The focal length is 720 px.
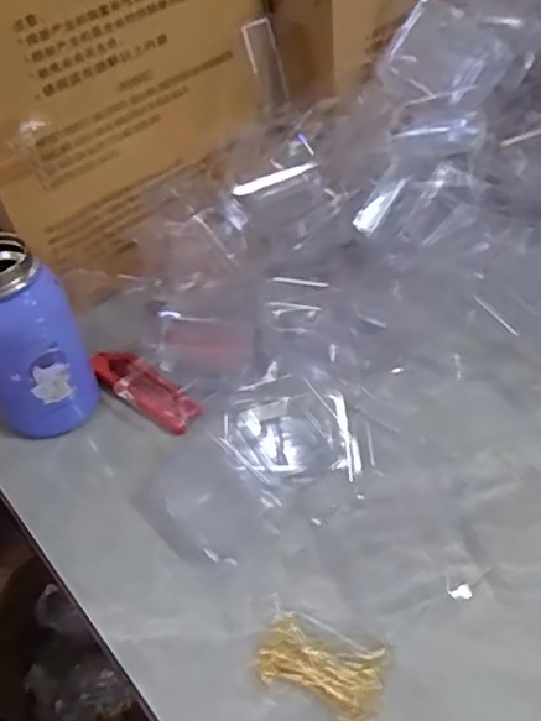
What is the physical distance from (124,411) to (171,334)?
8.0cm

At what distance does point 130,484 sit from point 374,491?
168mm

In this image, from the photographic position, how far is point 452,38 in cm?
60.4

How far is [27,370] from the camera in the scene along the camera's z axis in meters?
0.493

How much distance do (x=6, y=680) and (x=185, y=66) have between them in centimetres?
62.8

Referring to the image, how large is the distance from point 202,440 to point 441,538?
0.174m

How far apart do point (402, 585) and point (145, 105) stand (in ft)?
1.412

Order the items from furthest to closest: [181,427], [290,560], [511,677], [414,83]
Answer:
1. [414,83]
2. [181,427]
3. [290,560]
4. [511,677]

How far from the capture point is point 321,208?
23.97 inches

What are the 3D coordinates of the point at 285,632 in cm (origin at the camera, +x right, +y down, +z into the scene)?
(0.9, 15.8, 41.0)

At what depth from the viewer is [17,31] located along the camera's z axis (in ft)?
1.677

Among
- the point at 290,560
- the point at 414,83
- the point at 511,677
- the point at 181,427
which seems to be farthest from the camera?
the point at 414,83

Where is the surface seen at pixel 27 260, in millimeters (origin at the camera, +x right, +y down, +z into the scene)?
(-159, -65, 477)

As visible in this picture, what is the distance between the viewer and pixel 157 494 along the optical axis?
1.600 feet

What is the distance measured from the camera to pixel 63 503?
1.647 feet

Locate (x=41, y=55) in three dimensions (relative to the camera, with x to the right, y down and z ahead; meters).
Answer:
(-0.164, -0.217, 0.530)

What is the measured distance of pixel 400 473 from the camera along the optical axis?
1.615ft

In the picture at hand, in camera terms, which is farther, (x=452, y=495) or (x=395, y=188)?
(x=395, y=188)

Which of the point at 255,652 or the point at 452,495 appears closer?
the point at 255,652

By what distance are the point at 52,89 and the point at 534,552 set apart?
0.465m

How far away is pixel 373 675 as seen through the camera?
38.5 cm

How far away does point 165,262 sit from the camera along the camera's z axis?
669mm

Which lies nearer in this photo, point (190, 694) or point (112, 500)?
point (190, 694)
